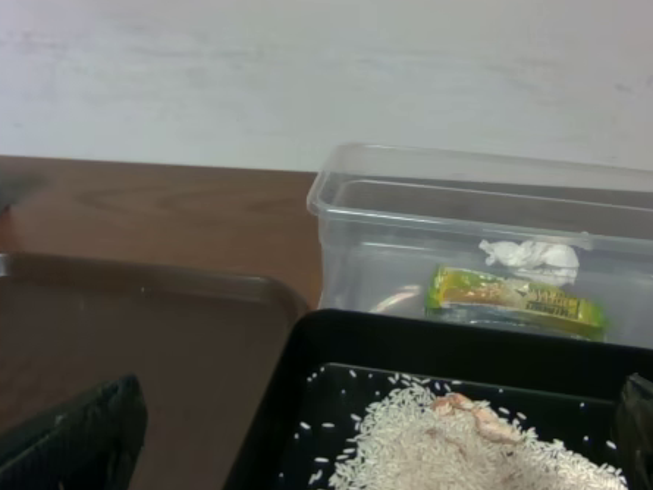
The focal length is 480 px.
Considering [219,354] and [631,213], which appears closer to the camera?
[219,354]

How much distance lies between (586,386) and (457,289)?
0.106 meters

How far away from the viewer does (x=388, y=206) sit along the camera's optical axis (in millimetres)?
410

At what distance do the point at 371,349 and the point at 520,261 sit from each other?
11.5 centimetres

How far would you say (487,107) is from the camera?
55.3cm

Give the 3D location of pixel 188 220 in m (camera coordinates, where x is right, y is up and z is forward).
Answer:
(-0.140, 0.025, 0.507)

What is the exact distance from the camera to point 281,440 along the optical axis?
274 mm

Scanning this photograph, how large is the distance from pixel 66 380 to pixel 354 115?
0.409m

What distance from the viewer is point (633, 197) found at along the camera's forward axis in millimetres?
374

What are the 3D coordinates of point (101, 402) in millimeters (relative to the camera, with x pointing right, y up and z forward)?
(-37, -27, 84)

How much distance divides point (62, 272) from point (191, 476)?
0.780ft

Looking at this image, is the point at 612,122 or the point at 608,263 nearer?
the point at 608,263

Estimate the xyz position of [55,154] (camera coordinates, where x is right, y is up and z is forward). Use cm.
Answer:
(-35.3, 11.9, 65.7)

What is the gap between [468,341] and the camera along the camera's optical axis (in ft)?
0.981

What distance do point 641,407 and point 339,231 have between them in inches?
9.43

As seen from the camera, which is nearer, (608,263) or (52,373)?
(608,263)

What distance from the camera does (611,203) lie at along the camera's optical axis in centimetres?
38.1

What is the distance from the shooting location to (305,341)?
312 mm

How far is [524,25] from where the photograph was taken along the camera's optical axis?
50.3 centimetres

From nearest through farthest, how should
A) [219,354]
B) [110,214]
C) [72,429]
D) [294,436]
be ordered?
[72,429] < [294,436] < [219,354] < [110,214]

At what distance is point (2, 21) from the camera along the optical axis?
1.890 ft

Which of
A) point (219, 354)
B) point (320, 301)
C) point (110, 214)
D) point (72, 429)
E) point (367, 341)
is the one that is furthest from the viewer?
point (110, 214)

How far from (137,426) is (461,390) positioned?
0.820ft
